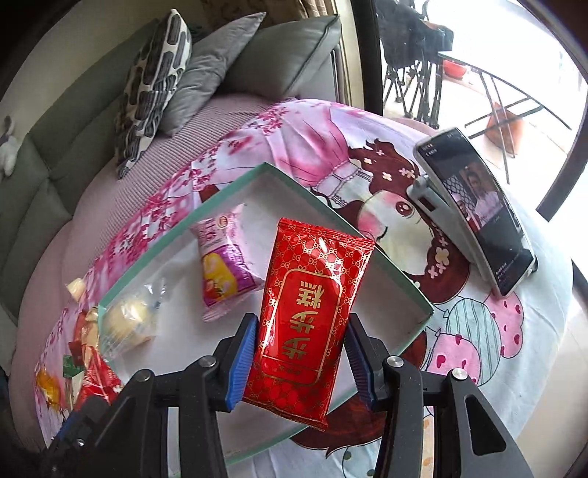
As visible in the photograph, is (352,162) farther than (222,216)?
Yes

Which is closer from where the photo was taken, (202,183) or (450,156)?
(450,156)

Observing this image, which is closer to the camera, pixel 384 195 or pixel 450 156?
pixel 450 156

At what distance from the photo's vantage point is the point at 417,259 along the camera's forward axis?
18.0 cm

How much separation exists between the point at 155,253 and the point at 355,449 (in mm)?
279

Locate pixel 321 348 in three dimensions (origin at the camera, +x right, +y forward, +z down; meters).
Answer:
(0.011, 0.104, 0.044)

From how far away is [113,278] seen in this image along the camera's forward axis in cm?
26.1

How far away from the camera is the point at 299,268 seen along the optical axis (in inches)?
4.45

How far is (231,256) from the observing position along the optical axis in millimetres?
181

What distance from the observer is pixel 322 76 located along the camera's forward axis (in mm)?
434

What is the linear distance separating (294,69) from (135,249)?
482 millimetres

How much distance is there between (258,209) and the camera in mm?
246

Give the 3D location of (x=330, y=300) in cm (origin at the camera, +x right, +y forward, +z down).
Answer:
(1.6, 10.8, 2.0)

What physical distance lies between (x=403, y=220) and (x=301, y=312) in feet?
0.497

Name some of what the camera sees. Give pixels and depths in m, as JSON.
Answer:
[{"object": "flat red pouch", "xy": [312, 313], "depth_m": 0.108}, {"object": "phone", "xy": [478, 210], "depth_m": 0.147}]

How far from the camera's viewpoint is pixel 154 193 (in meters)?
0.343

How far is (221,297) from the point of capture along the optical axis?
0.572 ft

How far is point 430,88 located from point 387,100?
0.347 meters
